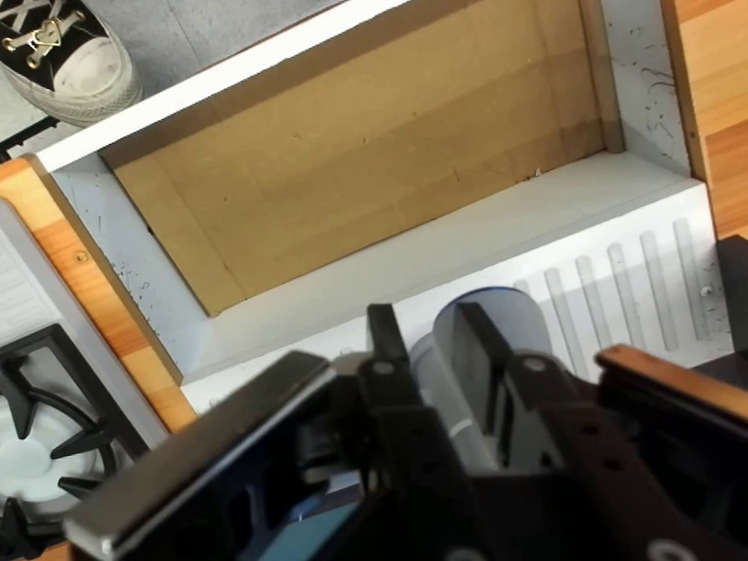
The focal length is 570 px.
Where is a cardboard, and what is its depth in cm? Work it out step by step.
Position in the image: (434, 106)
Opposite edges: (151, 227), (585, 41)
Apparent size = sqrt((585 - 151)^2 + (227 - 41)^2) = 472 px
Physical size ≈ 31.7 cm
Depth = focal length * physical size / apparent size = 570 * 31.7 / 472 = 38.3 cm
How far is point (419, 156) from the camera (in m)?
0.404
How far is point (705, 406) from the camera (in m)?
0.110
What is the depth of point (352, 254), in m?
0.440
